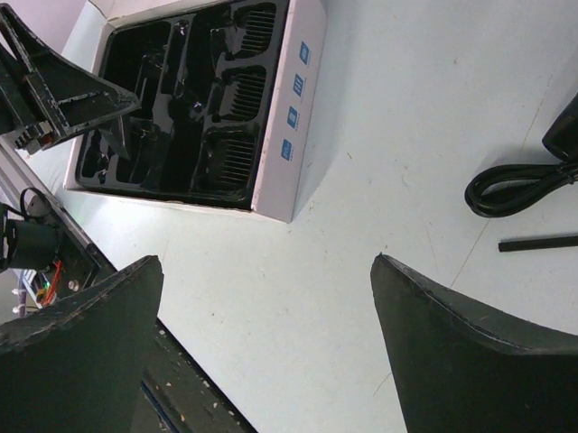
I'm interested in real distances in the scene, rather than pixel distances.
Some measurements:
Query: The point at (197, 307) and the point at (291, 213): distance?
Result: 0.139 m.
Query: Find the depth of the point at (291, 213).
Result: 0.350 m.
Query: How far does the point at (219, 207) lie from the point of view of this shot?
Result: 0.328 m.
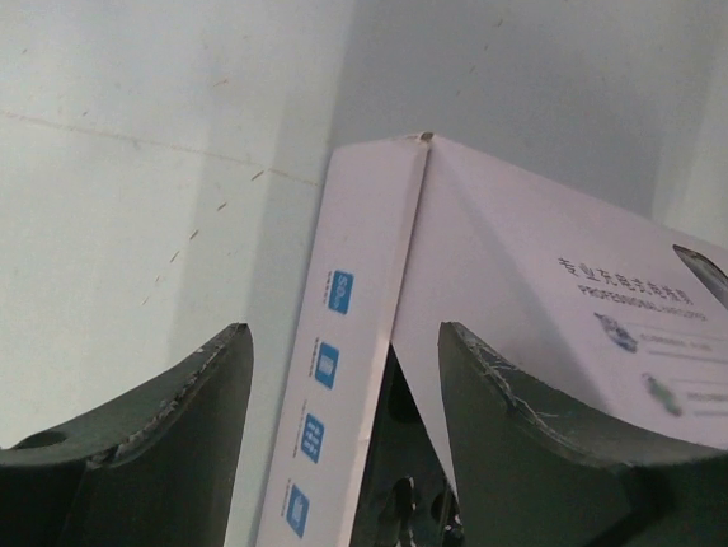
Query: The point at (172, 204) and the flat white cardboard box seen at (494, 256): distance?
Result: 0.119 m.
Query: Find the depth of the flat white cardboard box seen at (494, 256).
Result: 0.163 m.
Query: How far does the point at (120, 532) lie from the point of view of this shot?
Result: 0.064 m.
